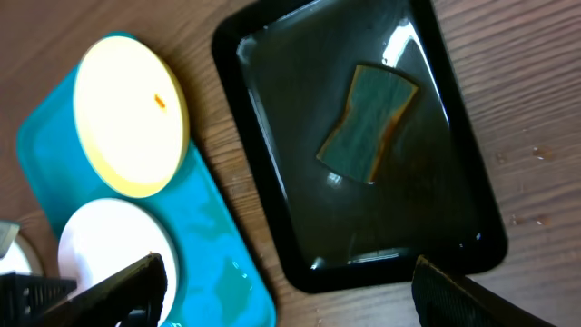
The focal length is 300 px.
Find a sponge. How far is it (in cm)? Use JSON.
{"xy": [368, 123], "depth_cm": 24.7}
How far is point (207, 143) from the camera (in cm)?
34.4
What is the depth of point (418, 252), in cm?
27.1
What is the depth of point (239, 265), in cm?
34.6
